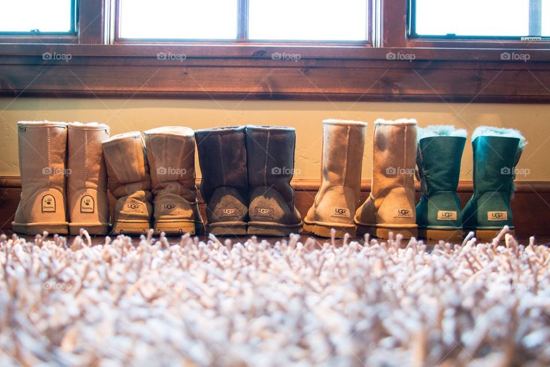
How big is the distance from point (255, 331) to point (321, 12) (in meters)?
1.41

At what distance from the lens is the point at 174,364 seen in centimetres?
35

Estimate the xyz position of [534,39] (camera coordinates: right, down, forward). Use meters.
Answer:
(0.86, -0.48, 1.55)

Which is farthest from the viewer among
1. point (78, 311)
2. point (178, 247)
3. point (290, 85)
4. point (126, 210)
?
point (290, 85)

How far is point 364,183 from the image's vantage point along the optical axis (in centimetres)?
148

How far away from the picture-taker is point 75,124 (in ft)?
4.12

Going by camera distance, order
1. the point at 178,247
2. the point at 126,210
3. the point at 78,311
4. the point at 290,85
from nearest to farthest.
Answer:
1. the point at 78,311
2. the point at 178,247
3. the point at 126,210
4. the point at 290,85

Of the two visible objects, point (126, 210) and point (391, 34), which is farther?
point (391, 34)

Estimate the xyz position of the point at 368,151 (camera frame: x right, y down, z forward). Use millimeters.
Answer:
(301, -103, 1515)

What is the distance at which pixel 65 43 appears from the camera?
5.06 ft

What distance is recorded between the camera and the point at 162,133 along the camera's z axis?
1225 mm

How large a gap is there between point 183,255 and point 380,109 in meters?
1.00

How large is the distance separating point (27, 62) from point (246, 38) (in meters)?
0.71

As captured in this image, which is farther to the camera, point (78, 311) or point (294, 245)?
point (294, 245)

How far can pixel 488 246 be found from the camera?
763 millimetres

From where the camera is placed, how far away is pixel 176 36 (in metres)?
1.60

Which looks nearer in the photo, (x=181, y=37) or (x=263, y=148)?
(x=263, y=148)

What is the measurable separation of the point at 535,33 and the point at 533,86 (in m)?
0.22

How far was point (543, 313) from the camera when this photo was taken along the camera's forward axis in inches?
17.6

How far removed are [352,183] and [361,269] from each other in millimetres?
711

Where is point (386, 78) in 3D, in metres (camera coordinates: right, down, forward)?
(0.36, -0.33, 1.49)

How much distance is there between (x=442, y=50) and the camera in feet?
4.90

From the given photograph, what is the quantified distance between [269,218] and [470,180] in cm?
71
